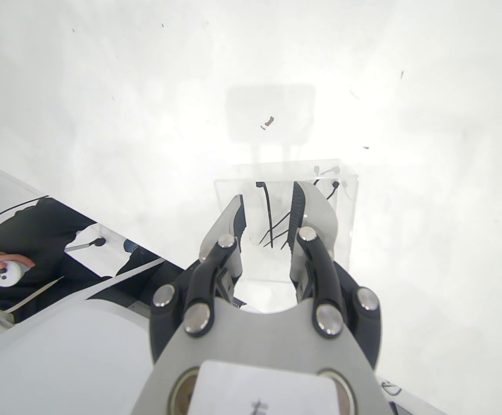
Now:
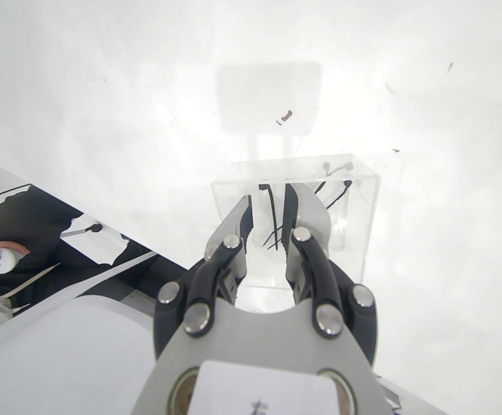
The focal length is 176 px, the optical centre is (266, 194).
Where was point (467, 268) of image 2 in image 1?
[449, 257]
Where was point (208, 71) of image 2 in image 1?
[203, 87]
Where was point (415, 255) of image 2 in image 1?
[399, 247]
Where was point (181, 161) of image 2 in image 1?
[180, 166]
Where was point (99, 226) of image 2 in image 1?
[103, 240]
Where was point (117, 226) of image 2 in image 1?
[121, 230]
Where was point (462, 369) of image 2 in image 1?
[462, 366]
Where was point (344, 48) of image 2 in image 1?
[316, 64]
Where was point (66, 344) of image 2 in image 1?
[71, 346]
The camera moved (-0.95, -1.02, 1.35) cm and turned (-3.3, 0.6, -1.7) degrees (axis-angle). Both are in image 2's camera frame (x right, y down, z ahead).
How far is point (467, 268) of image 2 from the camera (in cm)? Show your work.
Match in image 1: (449, 257)
Lens distortion: small
Without the rotation = (449, 257) rotated by (3.3, -0.6, 1.7) degrees = (440, 250)
Parallax in x = 440 - 467 = -27 px
Pixels from centre = 440 - 266 = 174 px
Depth = (focal length × move right - pixels from centre × move ahead) / parallax = (176 × (-0.95) - 174 × 1.35) / (-27) = (-167.2 - 234.9) / (-27) = -402.1 / (-27) = 14.9 cm
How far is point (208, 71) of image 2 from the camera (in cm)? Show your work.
Match in image 1: (203, 87)
Lens distortion: small
Without the rotation = (203, 87) rotated by (3.3, -0.6, 1.7) degrees = (202, 70)
Parallax in x = 202 - 208 = -6 px, too small to triangulate
Estimated depth ≈ 11.7 cm
